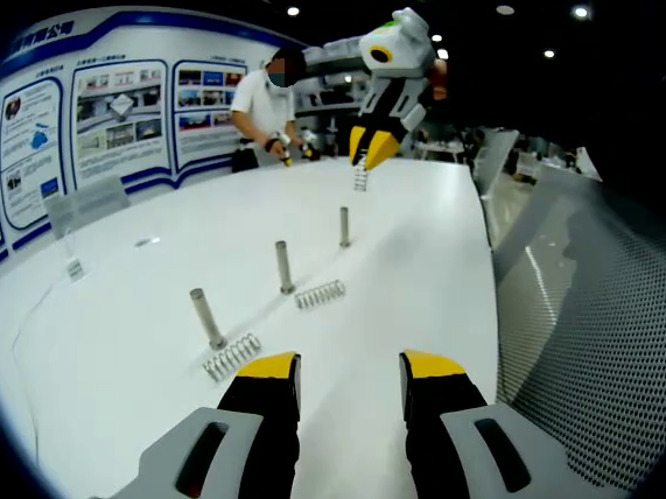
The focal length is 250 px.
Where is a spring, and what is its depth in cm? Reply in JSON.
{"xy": [316, 296], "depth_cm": 24.8}
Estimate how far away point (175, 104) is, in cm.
158.9
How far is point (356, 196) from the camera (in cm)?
63.7
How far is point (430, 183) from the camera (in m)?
0.810
